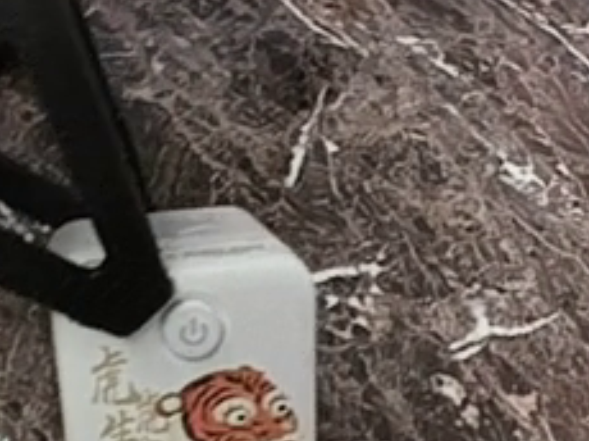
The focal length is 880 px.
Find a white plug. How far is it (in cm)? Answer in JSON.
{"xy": [193, 411], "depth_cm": 18.8}
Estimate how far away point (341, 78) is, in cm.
47.7
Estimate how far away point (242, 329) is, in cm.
18.4
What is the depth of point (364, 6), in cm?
52.9
